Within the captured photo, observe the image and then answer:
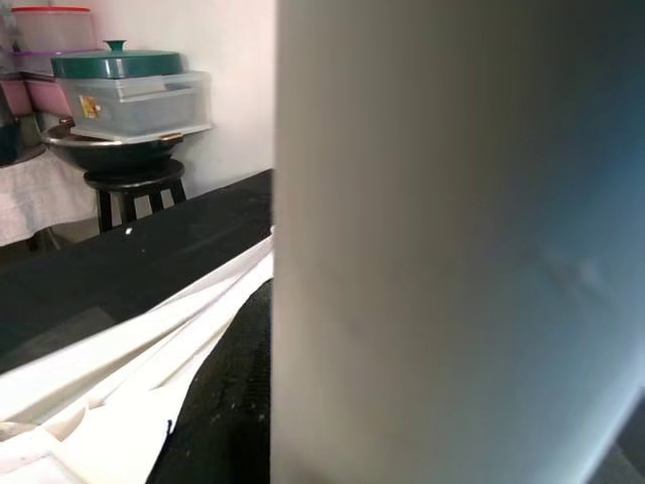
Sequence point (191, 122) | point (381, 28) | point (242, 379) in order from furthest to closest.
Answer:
point (191, 122), point (242, 379), point (381, 28)

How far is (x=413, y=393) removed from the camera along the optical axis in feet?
0.204

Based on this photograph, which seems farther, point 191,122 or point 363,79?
point 191,122

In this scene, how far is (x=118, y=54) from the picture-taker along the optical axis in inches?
32.69

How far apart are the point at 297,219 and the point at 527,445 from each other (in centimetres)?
5.1

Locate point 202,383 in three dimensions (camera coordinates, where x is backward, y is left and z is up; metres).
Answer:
(-0.069, 0.021, -0.024)

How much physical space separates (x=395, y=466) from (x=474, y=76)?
0.193 feet

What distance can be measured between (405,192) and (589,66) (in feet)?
0.080

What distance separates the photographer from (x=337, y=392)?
0.210ft

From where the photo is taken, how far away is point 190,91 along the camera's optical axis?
3.067 feet

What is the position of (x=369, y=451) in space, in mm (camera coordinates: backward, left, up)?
(-66, -7, -34)

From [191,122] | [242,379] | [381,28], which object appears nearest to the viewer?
[381,28]

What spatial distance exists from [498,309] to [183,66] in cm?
102.5

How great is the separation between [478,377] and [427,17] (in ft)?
0.160

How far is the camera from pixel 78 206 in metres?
1.108

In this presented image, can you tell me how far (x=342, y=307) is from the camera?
0.200 feet

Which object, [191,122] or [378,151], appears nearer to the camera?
[378,151]

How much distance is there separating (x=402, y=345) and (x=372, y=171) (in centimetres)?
2.5

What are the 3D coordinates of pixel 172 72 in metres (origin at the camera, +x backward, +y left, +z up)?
(-0.893, 0.337, 0.373)

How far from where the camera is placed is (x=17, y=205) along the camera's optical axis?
1002mm

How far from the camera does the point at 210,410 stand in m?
0.064

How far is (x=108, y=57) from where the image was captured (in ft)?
2.578
